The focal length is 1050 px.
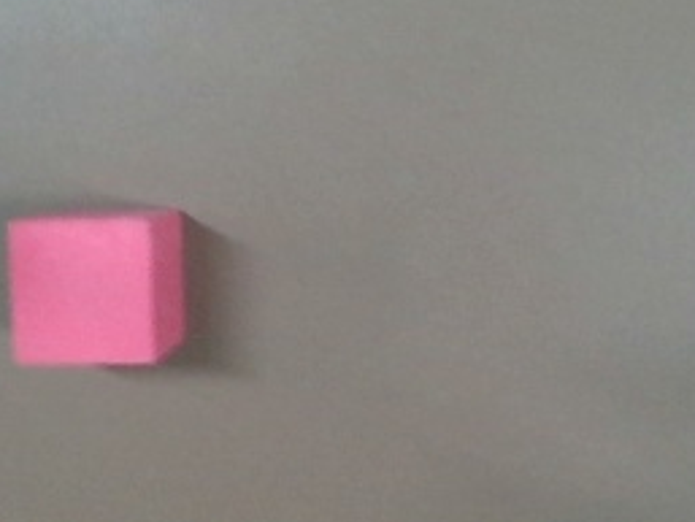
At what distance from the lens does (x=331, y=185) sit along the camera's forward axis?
0.469 meters

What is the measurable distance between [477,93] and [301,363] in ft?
0.472

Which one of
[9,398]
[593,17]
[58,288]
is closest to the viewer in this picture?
[58,288]

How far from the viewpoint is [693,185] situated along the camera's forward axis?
45.9cm

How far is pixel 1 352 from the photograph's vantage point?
0.487m

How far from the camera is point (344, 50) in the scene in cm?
46.3

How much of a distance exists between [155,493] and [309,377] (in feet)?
0.304

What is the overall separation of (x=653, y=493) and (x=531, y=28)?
0.213 meters

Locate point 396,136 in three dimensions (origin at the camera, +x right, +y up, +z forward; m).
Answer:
(0.021, 0.055, 0.465)

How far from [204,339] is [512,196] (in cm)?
15.3

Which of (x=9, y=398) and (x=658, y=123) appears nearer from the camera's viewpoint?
(x=658, y=123)

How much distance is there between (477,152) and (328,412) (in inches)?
5.30

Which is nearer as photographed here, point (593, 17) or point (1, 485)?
point (593, 17)

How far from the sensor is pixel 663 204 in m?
0.461

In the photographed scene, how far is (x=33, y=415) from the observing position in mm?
489

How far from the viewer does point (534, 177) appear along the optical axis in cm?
46.3

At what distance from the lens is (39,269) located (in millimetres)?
421

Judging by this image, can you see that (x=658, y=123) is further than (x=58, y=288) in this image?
Yes

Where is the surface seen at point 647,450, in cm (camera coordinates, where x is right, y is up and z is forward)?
(13.3, -8.4, 47.1)

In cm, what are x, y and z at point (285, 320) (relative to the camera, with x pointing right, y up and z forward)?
(-2.9, -2.7, 47.6)

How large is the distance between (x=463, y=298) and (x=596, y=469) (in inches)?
3.83

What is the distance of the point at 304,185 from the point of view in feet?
1.542

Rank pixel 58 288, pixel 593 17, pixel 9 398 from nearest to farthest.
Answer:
pixel 58 288 < pixel 593 17 < pixel 9 398
